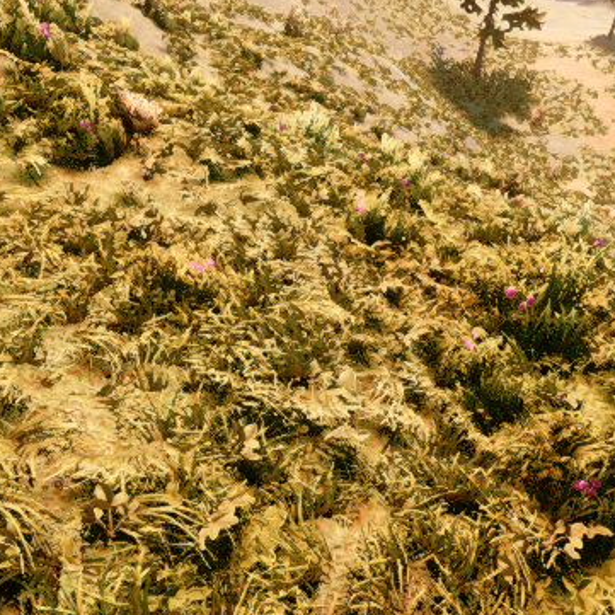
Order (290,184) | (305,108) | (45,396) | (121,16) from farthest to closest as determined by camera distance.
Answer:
(305,108)
(121,16)
(290,184)
(45,396)

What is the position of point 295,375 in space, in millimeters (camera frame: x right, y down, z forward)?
(-50, 294, 2281)

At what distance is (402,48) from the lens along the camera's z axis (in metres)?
29.6

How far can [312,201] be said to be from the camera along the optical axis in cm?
361

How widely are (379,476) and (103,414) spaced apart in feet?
3.46

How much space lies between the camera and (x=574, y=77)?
30275mm

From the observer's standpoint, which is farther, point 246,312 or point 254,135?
point 254,135

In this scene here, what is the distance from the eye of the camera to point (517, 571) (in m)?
1.90

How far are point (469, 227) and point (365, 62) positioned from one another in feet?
55.1

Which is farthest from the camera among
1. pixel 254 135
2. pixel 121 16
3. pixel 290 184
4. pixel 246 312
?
pixel 121 16

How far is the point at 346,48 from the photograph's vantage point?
18715 millimetres

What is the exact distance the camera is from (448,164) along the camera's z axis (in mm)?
12813

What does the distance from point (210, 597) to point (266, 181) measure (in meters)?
2.82

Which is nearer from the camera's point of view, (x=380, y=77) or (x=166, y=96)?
(x=166, y=96)

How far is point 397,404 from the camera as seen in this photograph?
2.33 m

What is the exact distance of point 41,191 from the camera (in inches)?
115

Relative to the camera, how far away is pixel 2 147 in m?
3.12

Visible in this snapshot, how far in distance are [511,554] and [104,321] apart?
5.90 feet

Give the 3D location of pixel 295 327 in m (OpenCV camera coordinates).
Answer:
(-0.05, 0.10, 2.44)

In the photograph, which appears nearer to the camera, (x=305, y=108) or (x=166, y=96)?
(x=166, y=96)

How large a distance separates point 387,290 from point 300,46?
48.1 ft

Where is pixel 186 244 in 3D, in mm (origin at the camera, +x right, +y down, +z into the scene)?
(-623, -315, 2857)

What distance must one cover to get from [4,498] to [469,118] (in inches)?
1044
